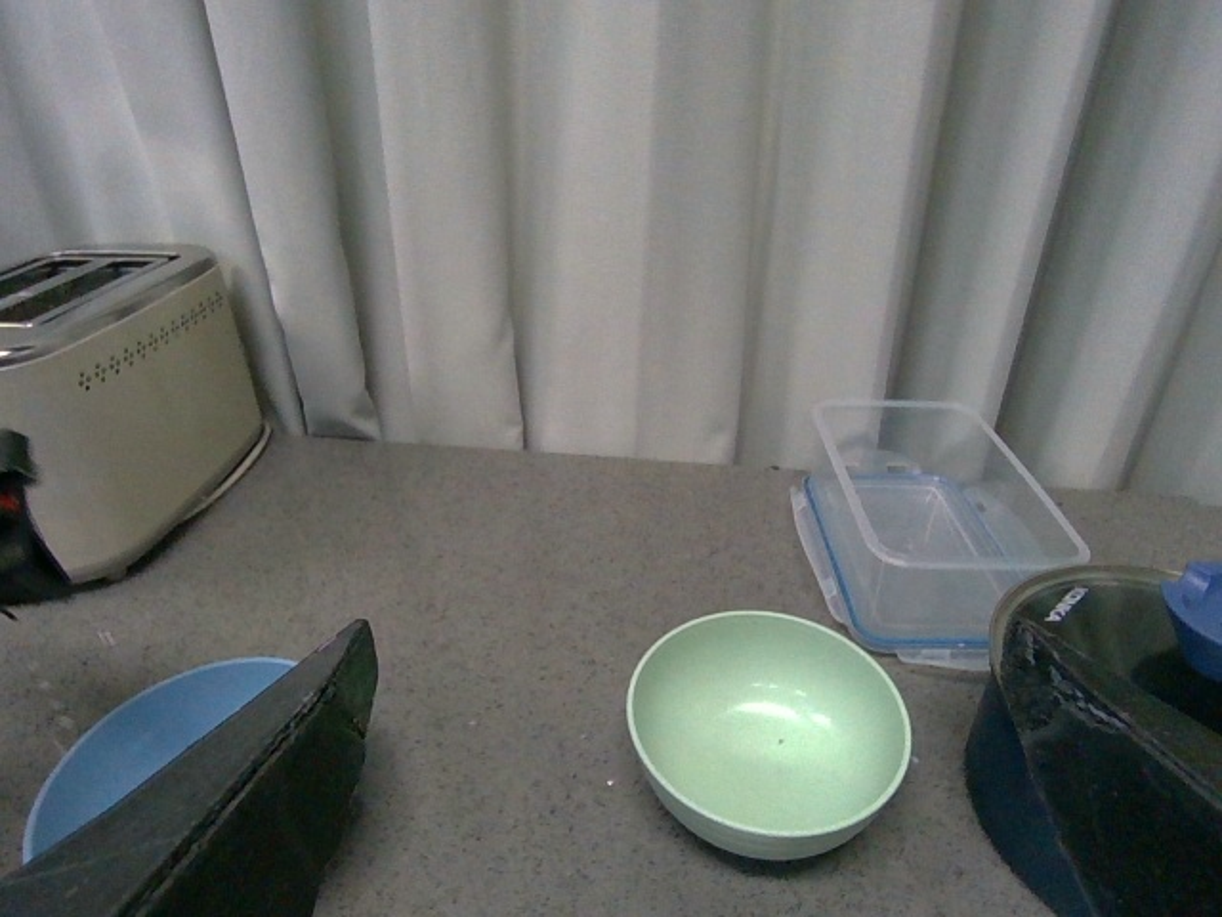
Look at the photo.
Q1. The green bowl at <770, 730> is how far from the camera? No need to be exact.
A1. About 42 centimetres

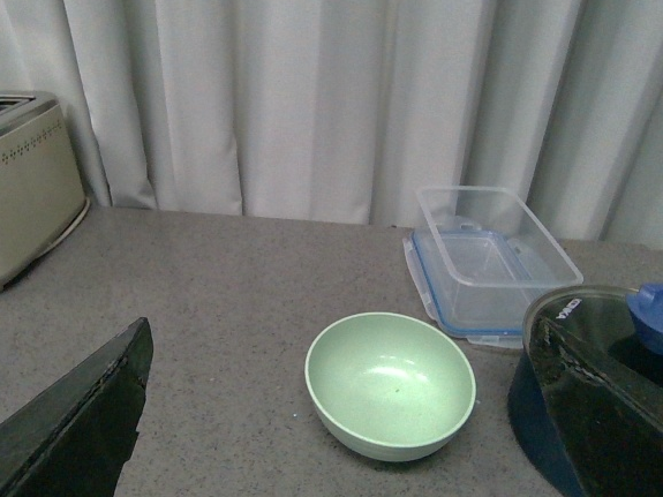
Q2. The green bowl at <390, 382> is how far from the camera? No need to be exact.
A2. About 42 centimetres

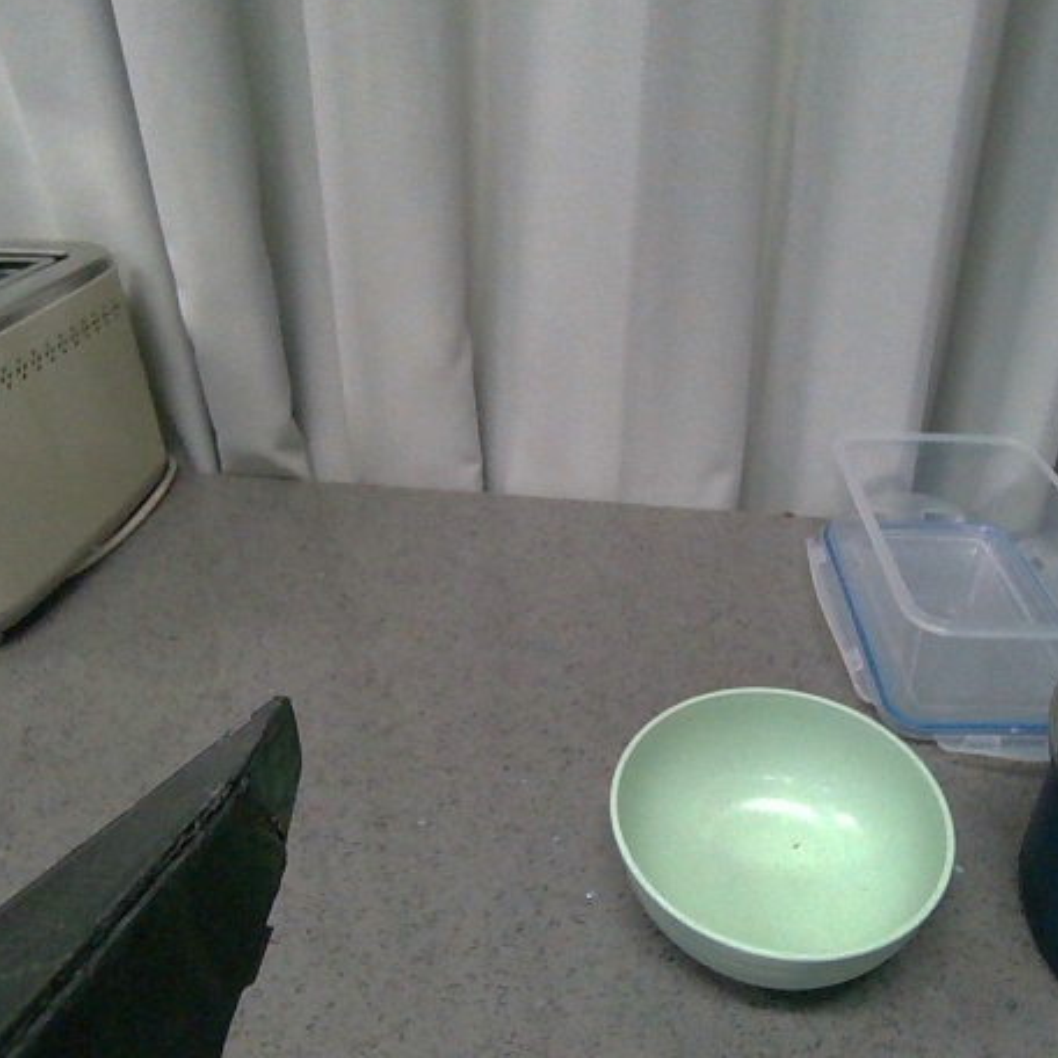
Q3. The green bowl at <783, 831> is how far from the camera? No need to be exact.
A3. About 42 centimetres

